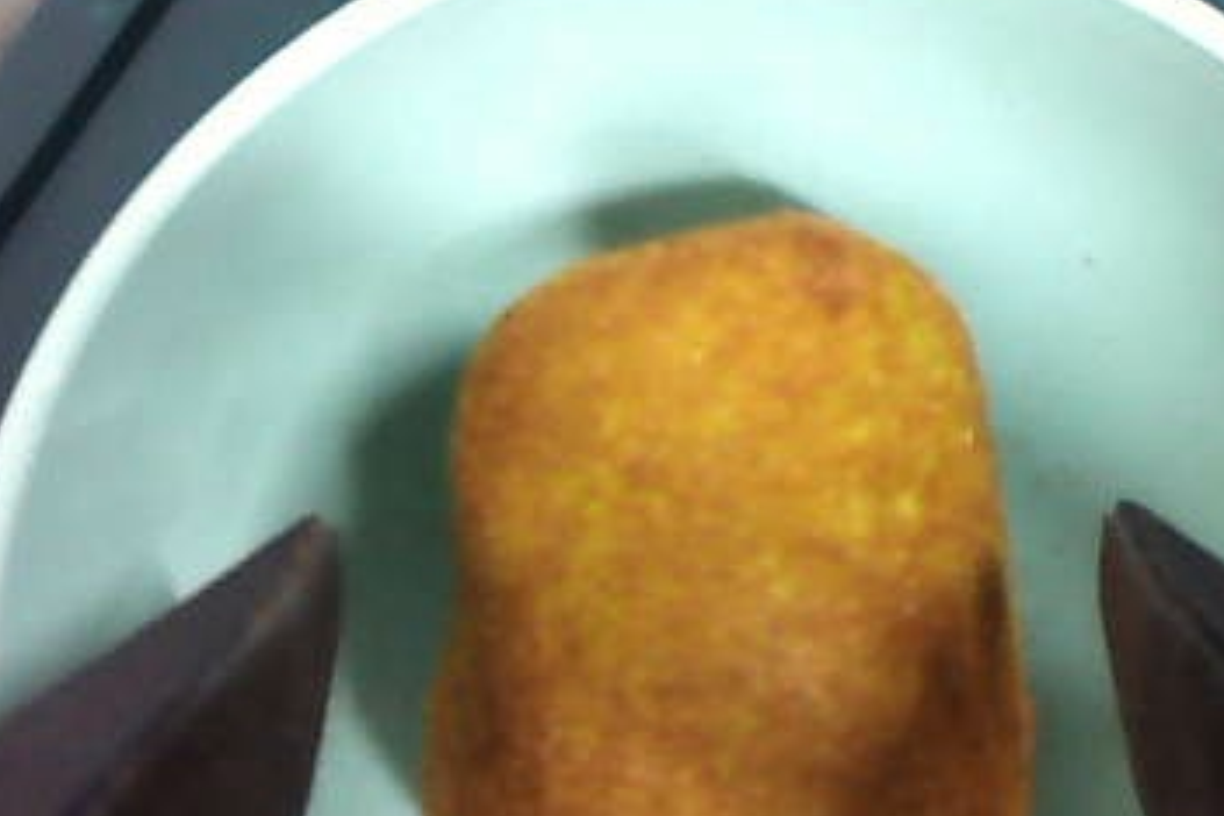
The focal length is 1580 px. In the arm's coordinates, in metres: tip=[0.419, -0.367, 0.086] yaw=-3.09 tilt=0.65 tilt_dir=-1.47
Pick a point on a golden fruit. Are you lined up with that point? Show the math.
Golden fruit: at (737, 646)
Where the gripper would land, going straight down: (741, 559)
Gap right in the image ≈ 0.000 m
Gap up in the image ≈ -0.006 m
Image right, in the arm's axes = (cos(yaw), sin(yaw)) = (cos(-3.09), sin(-3.09)) = (-0.999, -0.052)
Image up, in the arm's axes = (-sin(yaw), cos(yaw)) = (0.052, -0.999)
Move = gap right × image right + gap up × image up = 0.000 × (-0.999, -0.052) + (-0.006) × (0.052, -0.999) = (0.000, 0.006) m
Target = tip + move = (0.419, -0.367) + (0.000, 0.006) = (0.419, -0.361) m
Distance to move = √(0.000² + 0.006²) = 0.006 m
Lined up (within 0.02 m)? 0.006 < 0.02, so yes
